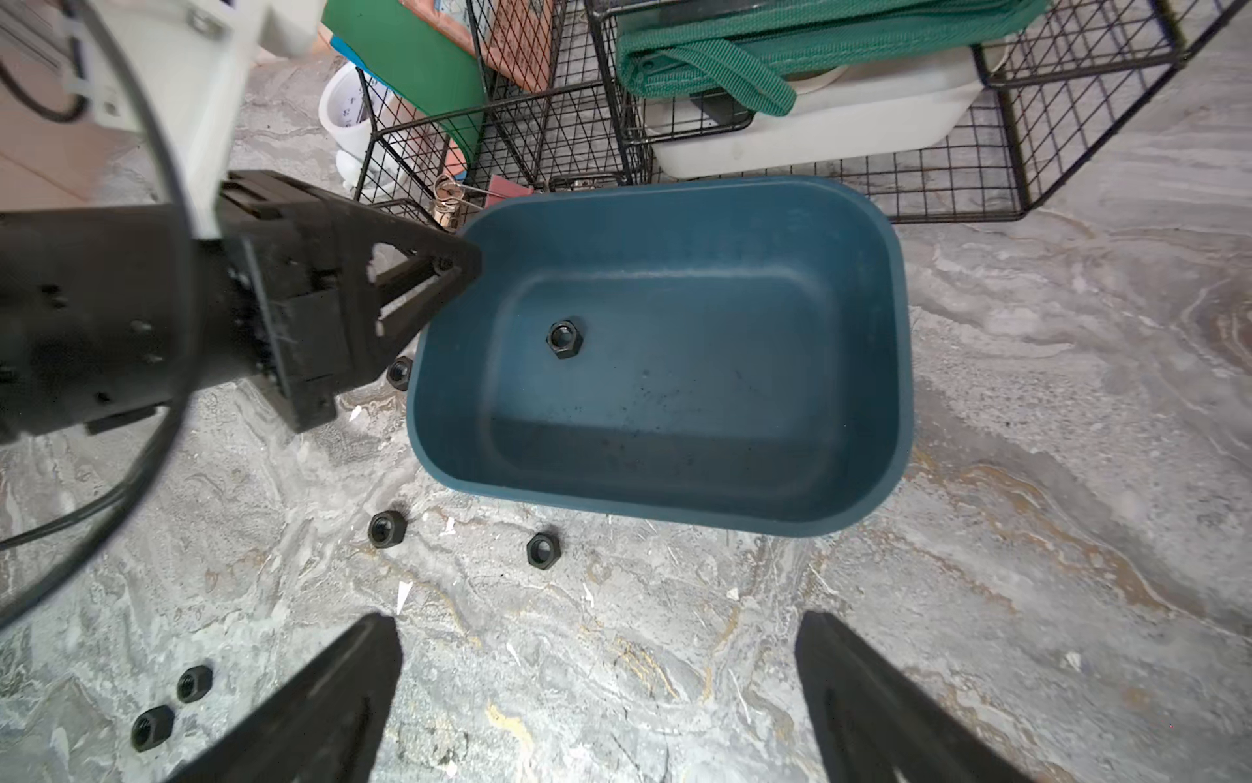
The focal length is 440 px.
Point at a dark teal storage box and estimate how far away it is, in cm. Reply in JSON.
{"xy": [728, 406], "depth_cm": 26.6}
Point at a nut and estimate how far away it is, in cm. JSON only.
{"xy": [388, 526], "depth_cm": 29.8}
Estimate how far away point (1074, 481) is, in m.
0.214
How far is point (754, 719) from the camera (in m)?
0.219
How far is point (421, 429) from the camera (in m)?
0.249
